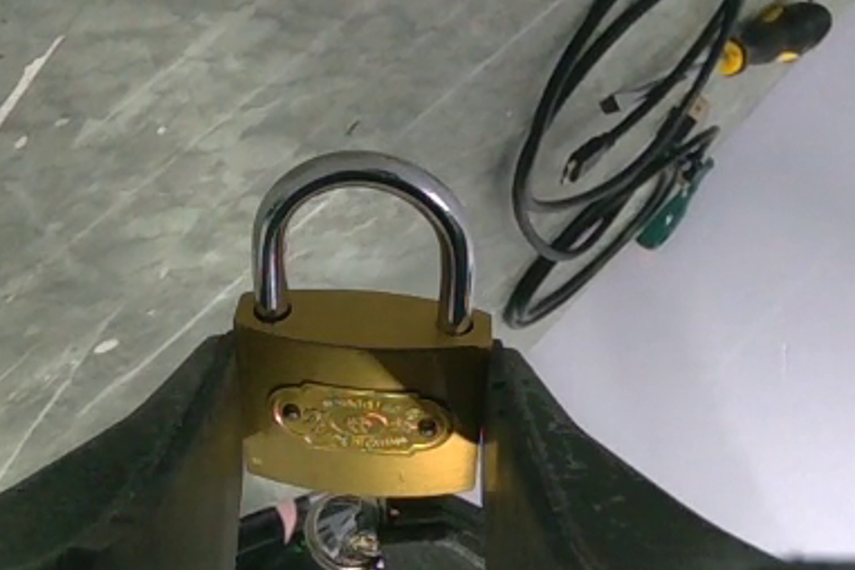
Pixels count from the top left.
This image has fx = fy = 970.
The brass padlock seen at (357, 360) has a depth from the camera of 5 inches.
